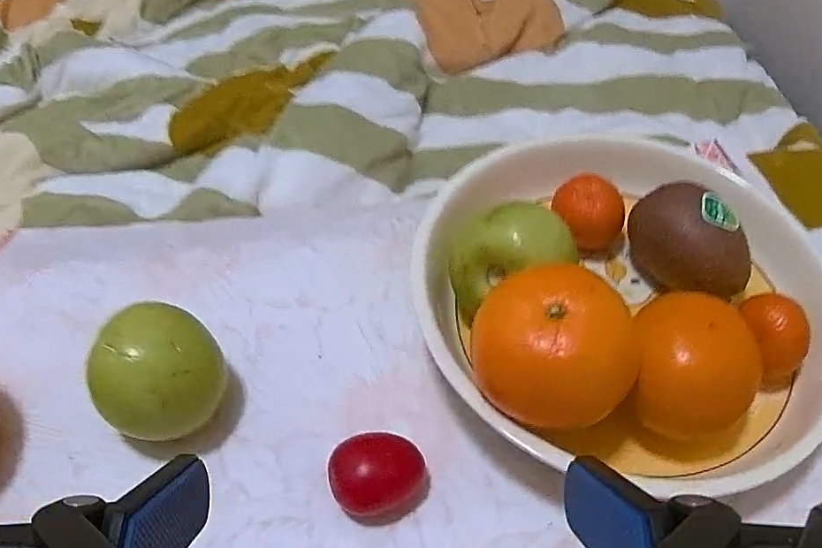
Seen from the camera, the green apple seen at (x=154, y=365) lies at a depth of 23.2 cm.
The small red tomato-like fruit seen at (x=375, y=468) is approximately 3.5 cm in width.
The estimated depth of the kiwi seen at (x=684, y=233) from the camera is 26.8 cm.
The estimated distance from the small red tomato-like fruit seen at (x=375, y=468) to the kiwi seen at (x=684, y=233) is 16.7 cm.
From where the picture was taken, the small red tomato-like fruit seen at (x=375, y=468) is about 22.6 cm away.
